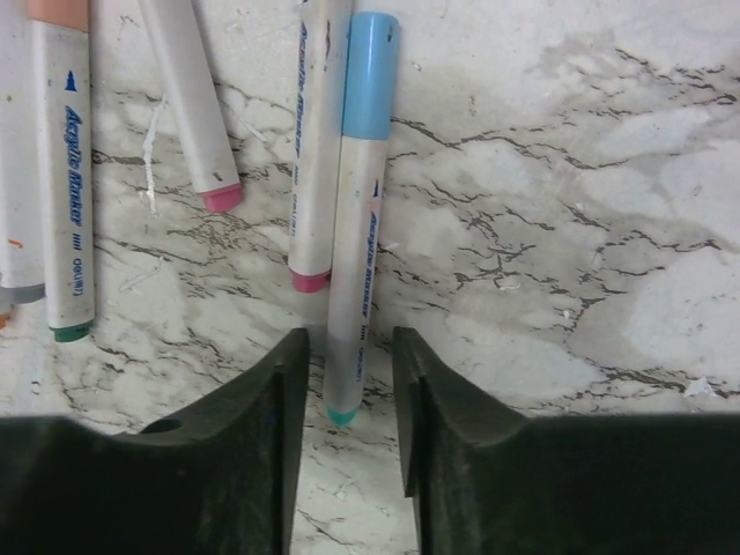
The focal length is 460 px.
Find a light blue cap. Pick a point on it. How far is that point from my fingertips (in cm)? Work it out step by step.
Where the fingertips would meet: at (351, 335), depth ≈ 14.9 cm
Light blue cap: at (368, 64), depth ≈ 11.5 cm
Ahead = object depth − fingertip depth = 11.5 − 14.9 = -3.4 cm
Right of the fingertips ≈ 0.6 cm
Down from the fingertips ≈ -7.3 cm
Straight-line distance = √(ahead² + right² + down²) = √((-3.4)² + 0.6² + (-7.3)²) = 8.1 cm
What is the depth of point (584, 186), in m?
0.133
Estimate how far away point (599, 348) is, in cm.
15.1
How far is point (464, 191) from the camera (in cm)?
13.5
